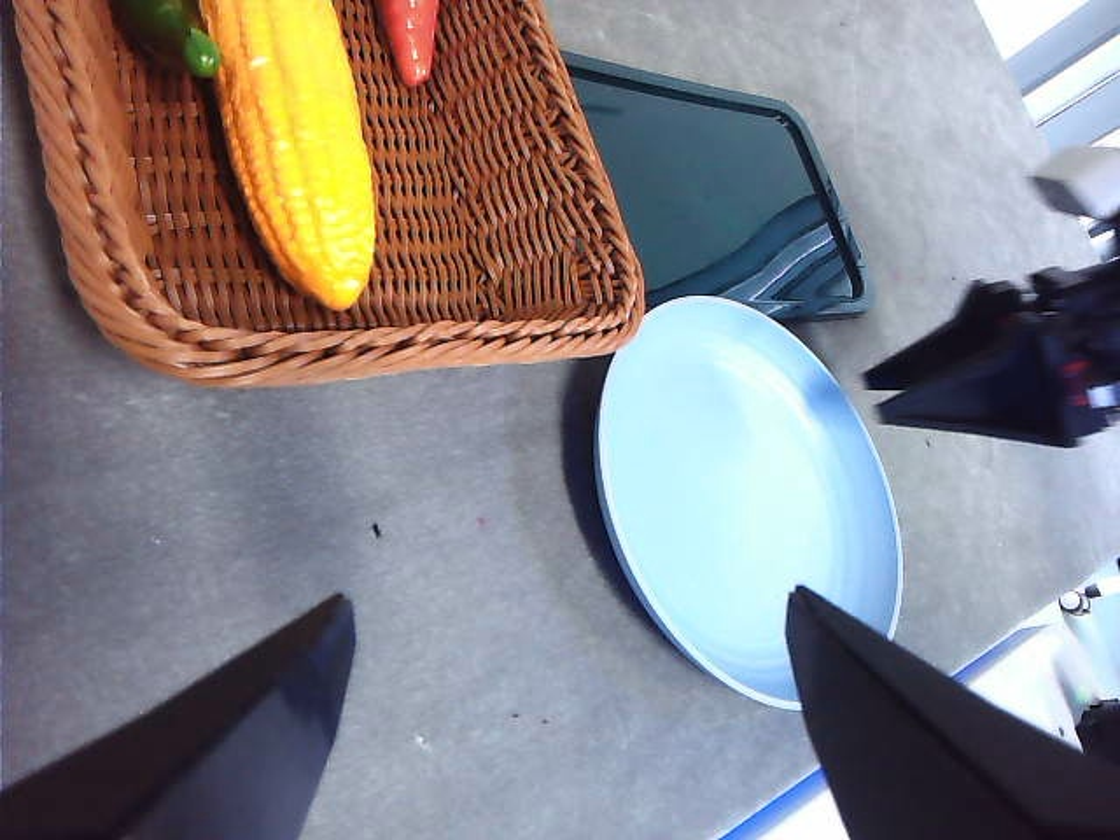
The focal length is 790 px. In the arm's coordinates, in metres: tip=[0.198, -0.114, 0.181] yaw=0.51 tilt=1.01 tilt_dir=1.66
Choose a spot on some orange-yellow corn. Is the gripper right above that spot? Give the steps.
Orange-yellow corn: pixel (300, 147)
Going straight down, the gripper lands at: (283, 753)
Gap right in the image ≈ -0.043 m (measured parallel to the ground, though from here the point appears right of the landing spot)
Gap up in the image ≈ 0.173 m
Image right, in the arm's axes = (cos(yaw), sin(yaw)) = (cos(0.51), sin(0.51)) = (0.873, 0.488)
Image up, in the arm's axes = (-sin(yaw), cos(yaw)) = (-0.488, 0.873)
Move = gap right × image right + gap up × image up = -0.043 × (0.873, 0.488) + 0.173 × (-0.488, 0.873) = (-0.122, 0.130) m
Goal = tip + move = (0.198, -0.114) + (-0.122, 0.130) = (0.076, 0.016) m
Distance to move = √((-0.122)² + 0.130²) = 0.178 m
Lined up (within 0.02 m)? 0.178 ≥ 0.02, so no
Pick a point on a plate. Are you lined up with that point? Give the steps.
Plate: pixel (755, 475)
Going straight down, the gripper lands at: (283, 753)
Gap right in the image ≈ 0.217 m
Gap up in the image ≈ 0.149 m
Image right, in the arm's axes = (cos(yaw), sin(yaw)) = (cos(0.51), sin(0.51)) = (0.873, 0.488)
Image up, in the arm's axes = (-sin(yaw), cos(yaw)) = (-0.488, 0.873)
Move = gap right × image right + gap up × image up = 0.217 × (0.873, 0.488) + 0.149 × (-0.488, 0.873) = (0.117, 0.236) m
Goal = tip + move = (0.198, -0.114) + (0.117, 0.236) = (0.315, 0.122) m
Distance to move = √(0.117² + 0.236²) = 0.263 m
Lined up (within 0.02 m)? 0.263 ≥ 0.02, so no
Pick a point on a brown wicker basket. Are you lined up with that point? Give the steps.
Brown wicker basket: pixel (438, 261)
Going straight down, the gripper lands at: (283, 753)
Gap right in the image ≈ 0.025 m
Gap up in the image ≈ 0.192 m
Image right, in the arm's axes = (cos(yaw), sin(yaw)) = (cos(0.51), sin(0.51)) = (0.873, 0.488)
Image up, in the arm's axes = (-sin(yaw), cos(yaw)) = (-0.488, 0.873)
Move = gap right × image right + gap up × image up = 0.025 × (0.873, 0.488) + 0.192 × (-0.488, 0.873) = (-0.072, 0.180) m
Goal = tip + move = (0.198, -0.114) + (-0.072, 0.180) = (0.126, 0.066) m
Distance to move = √((-0.072)² + 0.180²) = 0.194 m
Lined up (within 0.02 m)? 0.194 ≥ 0.02, so no
